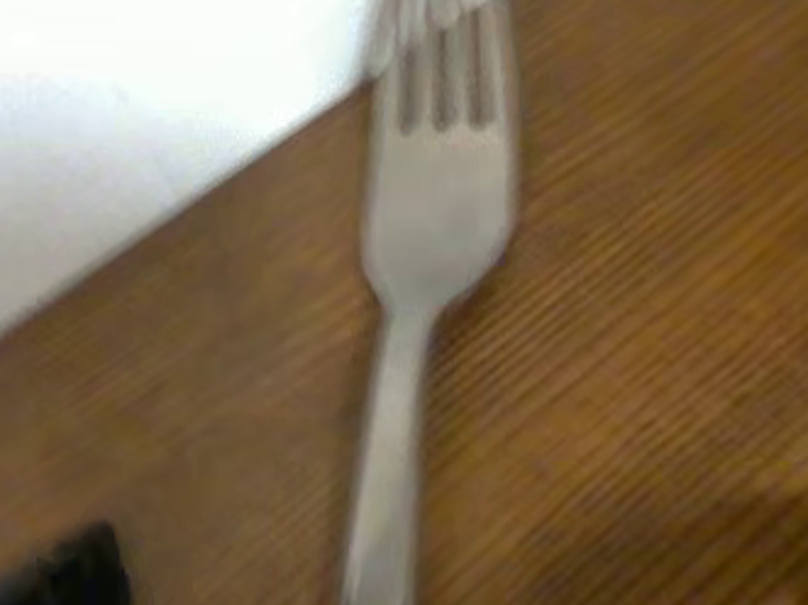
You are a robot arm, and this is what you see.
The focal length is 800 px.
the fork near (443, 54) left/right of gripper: left
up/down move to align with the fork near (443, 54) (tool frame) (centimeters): up: 5
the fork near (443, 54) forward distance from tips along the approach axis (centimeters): 9
